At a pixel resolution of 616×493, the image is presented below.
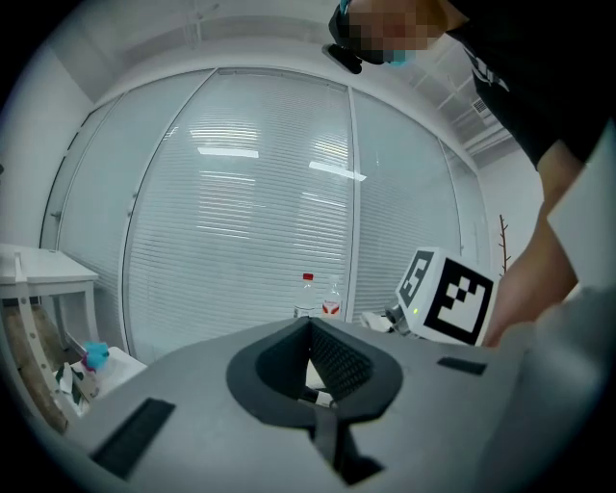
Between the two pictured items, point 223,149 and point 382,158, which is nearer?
point 223,149

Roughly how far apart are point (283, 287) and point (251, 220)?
1.023 feet

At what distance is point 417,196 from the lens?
808 millimetres

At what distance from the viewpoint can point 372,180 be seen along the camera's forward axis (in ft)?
2.42

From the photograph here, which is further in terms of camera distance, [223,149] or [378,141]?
[378,141]

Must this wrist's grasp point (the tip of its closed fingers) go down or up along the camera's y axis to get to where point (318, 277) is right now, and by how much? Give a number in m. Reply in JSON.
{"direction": "down", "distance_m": 0.086}

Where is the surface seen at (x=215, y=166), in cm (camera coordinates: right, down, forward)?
(-43.1, -37.1, 55.5)

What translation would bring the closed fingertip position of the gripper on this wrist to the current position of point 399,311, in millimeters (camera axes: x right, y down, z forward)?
(89, 16, 21)

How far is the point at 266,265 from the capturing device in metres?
0.58

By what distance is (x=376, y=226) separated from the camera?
0.71 meters

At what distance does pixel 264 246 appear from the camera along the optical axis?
582 millimetres

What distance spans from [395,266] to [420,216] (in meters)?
0.40

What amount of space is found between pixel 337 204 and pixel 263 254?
1.346ft

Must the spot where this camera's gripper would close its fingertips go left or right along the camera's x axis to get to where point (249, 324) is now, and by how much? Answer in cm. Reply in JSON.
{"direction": "left", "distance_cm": 25.3}

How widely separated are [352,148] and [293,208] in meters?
0.52

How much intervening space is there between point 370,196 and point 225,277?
2.603ft

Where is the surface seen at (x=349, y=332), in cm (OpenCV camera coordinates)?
(2.5, 5.3, 7.9)

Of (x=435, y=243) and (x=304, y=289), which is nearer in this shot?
(x=304, y=289)

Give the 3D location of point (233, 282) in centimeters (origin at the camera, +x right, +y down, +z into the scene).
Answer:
(-30.4, 15.0, 54.3)

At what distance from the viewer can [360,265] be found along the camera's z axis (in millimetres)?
668

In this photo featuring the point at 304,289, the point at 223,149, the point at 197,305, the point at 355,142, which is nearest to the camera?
the point at 304,289

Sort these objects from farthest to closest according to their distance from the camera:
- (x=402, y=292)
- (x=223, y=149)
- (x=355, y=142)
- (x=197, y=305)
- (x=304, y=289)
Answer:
(x=355, y=142)
(x=223, y=149)
(x=197, y=305)
(x=304, y=289)
(x=402, y=292)

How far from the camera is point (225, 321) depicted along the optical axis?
20.50 inches

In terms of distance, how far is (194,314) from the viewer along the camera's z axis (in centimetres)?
49.2

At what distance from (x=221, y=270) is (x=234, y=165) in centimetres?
47.4

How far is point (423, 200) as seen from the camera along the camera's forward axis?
0.82 metres

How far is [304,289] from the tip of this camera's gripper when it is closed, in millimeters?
338
